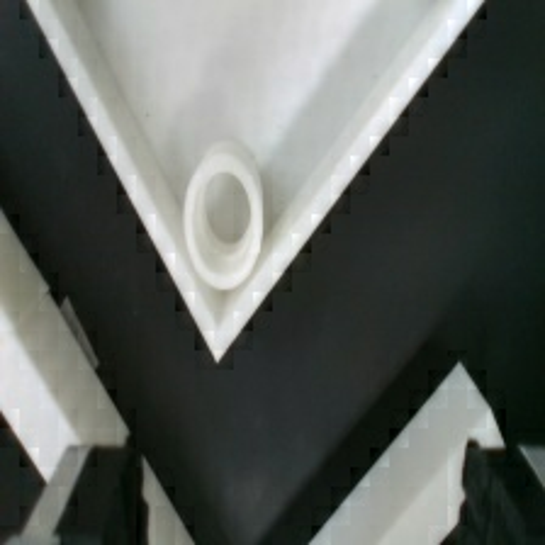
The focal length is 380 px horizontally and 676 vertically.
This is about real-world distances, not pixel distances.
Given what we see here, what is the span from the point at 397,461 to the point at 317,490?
0.044m

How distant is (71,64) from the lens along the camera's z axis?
0.481 feet

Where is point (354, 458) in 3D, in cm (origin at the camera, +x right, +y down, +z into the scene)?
(4.3, 5.9, 21.1)

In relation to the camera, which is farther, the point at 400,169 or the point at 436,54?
the point at 400,169

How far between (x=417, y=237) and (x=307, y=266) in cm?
5.5

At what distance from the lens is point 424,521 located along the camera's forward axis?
0.189 meters

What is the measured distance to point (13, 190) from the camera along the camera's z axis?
18.0 centimetres

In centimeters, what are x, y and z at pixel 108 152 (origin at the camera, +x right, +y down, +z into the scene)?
(-6.6, -2.6, 15.1)

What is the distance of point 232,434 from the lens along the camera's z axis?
20.6cm

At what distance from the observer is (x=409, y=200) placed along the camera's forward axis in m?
0.189

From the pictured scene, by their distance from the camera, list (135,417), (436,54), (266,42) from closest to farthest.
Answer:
(436,54) → (266,42) → (135,417)

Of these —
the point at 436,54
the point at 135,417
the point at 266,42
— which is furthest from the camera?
the point at 135,417

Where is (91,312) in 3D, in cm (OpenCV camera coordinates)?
(-9.2, 1.2, 19.2)

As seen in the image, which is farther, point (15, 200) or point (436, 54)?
point (15, 200)

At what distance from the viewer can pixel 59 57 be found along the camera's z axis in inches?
5.74

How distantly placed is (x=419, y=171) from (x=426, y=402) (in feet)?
0.231

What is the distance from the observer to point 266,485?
0.695ft

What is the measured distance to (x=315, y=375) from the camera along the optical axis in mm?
202

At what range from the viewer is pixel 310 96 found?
0.178 metres

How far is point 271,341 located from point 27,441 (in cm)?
11.4

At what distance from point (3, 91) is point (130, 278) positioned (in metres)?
0.072

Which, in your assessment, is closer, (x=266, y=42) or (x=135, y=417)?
(x=266, y=42)

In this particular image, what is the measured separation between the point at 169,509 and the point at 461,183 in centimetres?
17.2
